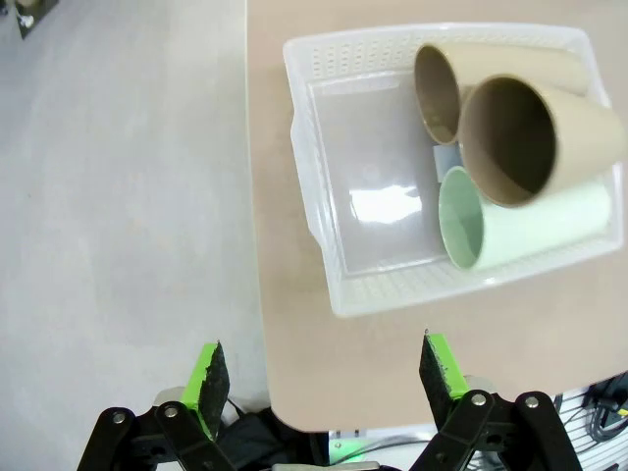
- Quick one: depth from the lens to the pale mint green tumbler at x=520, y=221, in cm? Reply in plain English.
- The pale mint green tumbler at x=520, y=221 is at a depth of 24 centimeters.
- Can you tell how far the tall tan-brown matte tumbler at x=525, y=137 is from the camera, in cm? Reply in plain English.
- Relative to the camera, the tall tan-brown matte tumbler at x=525, y=137 sits at a depth of 24 centimeters.
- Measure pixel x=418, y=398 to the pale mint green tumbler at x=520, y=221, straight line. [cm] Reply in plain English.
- Measured in 3D, the distance from pixel x=418, y=398 to the pale mint green tumbler at x=520, y=221 is 22 centimeters.
